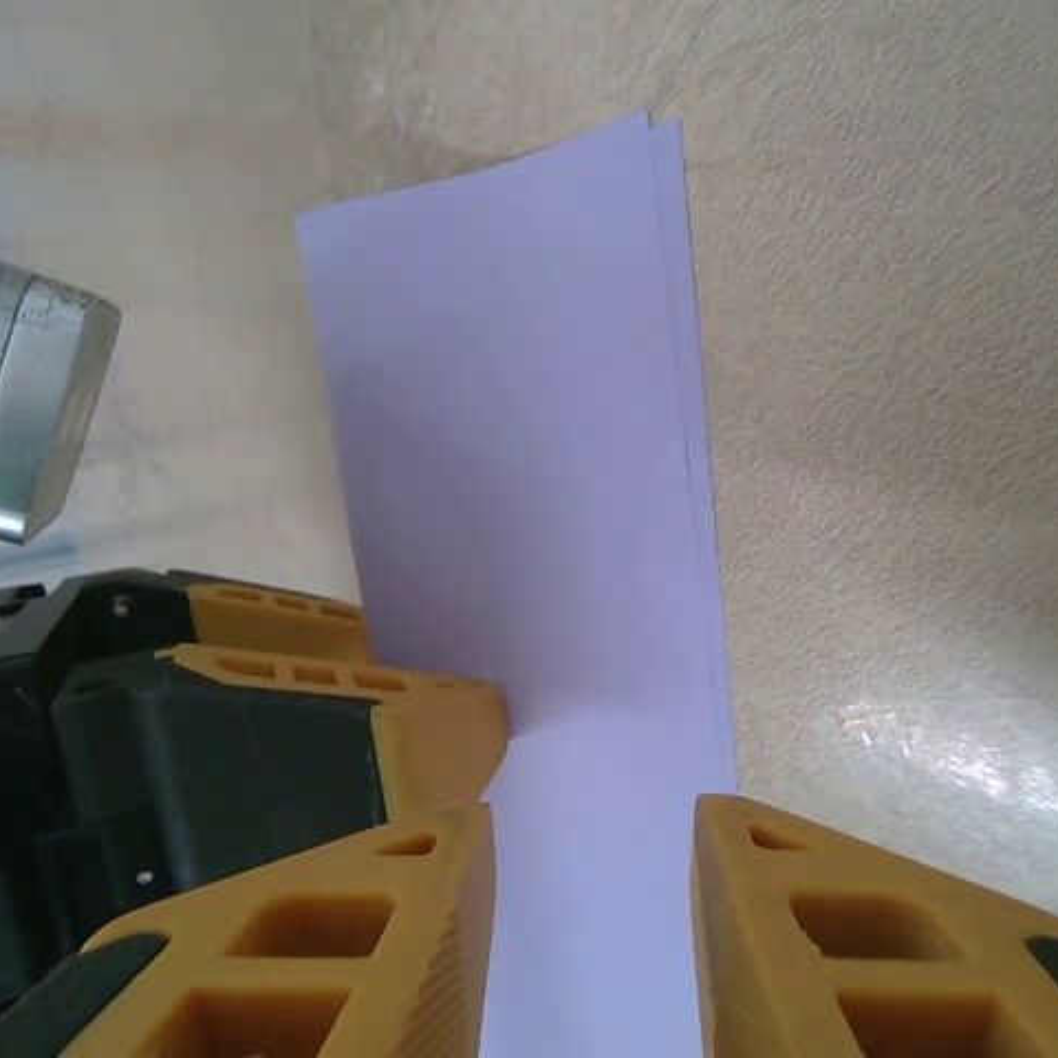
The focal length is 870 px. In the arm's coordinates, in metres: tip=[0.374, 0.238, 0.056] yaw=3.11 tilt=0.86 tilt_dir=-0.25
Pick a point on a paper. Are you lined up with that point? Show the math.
Paper: at (503, 309)
Where the gripper would land, going straight down: (837, 701)
Error right in the picture: about -0.075 m
Error up in the picture: about 0.051 m
Picture right, in the arm's axes = (cos(yaw), sin(yaw)) = (cos(3.11), sin(3.11)) = (-1.000, 0.032)
Picture up, in the arm's axes = (-sin(yaw), cos(yaw)) = (-0.032, -1.000)
Move = error right * picture right + error up * picture up = -0.075 * (-1.000, 0.032) + 0.051 * (-0.032, -1.000) = (0.073, -0.053) m
Goal = tip + move = (0.374, 0.238) + (0.073, -0.053) = (0.447, 0.185) m
Distance to move = sqrt(0.073^2 + (-0.053)^2) = 0.090 m
Lined up (within 0.02 m)? 0.090 >= 0.02, so no
